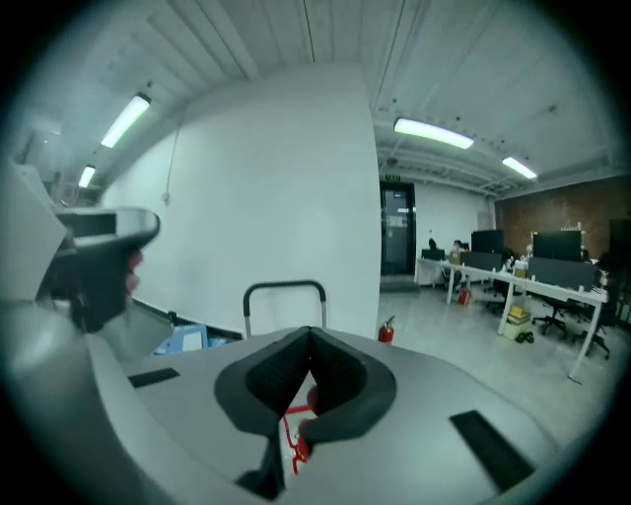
Of pixel 444,202 and pixel 196,238, the one nearer the lens is pixel 196,238.
Of pixel 356,189 and pixel 203,255, the one nearer the lens is pixel 356,189.
Of pixel 424,278 and pixel 253,277, the one nearer the lens is pixel 253,277.
Looking through the camera, pixel 346,275 is about 0.963m away.
Pixel 444,202 and pixel 346,275 are 3.945m apart.
